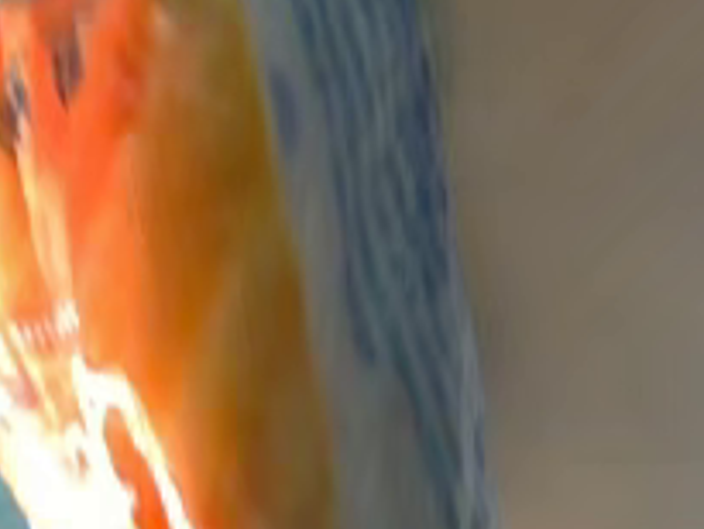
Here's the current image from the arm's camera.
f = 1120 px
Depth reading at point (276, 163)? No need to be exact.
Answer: 3 inches.
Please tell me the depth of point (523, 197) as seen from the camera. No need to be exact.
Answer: 9 inches.
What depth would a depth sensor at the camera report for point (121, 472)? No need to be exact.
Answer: 3 inches.
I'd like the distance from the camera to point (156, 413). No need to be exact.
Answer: 3 inches.
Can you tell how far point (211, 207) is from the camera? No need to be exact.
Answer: 3 inches.
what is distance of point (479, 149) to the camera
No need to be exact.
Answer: 9 inches.
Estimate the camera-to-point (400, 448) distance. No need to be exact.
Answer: 3 inches.
